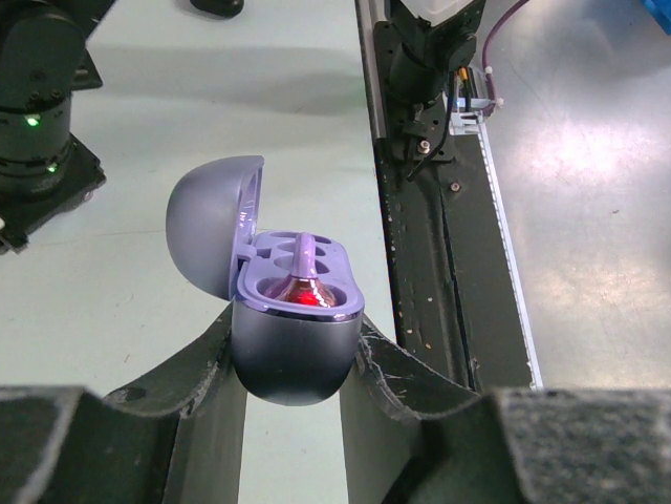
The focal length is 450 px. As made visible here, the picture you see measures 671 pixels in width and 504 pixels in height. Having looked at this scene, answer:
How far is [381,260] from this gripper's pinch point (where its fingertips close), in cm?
30.9

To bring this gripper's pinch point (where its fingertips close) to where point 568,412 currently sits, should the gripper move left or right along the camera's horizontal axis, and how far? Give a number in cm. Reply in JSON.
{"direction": "right", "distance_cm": 3.0}

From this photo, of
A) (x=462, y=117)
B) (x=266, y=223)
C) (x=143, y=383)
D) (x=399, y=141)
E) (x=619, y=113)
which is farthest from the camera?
(x=619, y=113)

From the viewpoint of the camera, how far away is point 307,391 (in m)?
0.092

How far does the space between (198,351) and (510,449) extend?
0.253 ft

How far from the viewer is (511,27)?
60.4cm

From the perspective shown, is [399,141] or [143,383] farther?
[399,141]

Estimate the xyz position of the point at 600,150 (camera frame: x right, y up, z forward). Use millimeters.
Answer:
(309, 119, 549)

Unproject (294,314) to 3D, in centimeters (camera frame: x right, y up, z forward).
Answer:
(-0.8, -1.2, 8.4)

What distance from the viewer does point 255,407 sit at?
0.085 meters

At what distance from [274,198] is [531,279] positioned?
0.273 m

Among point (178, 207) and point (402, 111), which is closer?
point (178, 207)

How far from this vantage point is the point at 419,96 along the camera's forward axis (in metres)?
0.497

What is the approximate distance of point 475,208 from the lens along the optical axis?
48.9 cm

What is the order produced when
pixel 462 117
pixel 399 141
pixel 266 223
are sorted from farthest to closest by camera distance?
pixel 462 117 → pixel 399 141 → pixel 266 223

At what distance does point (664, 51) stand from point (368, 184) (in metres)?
0.471

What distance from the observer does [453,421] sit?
0.106 ft

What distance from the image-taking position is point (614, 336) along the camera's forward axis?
46.2cm

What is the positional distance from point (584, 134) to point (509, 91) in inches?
3.99

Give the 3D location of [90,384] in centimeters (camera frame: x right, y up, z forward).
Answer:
(-20.7, -11.2, 36.6)

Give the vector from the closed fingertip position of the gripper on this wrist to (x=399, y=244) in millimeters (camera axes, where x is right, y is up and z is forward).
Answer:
(77, 27, 312)

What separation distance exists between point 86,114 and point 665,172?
65.7cm

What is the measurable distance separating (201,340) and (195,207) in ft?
0.111

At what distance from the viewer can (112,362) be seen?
1.231 feet

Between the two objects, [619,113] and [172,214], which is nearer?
[172,214]

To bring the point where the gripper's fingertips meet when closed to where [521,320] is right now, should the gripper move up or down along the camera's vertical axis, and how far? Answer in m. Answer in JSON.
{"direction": "down", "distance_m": 0.047}

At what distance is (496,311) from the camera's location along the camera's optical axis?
0.449m
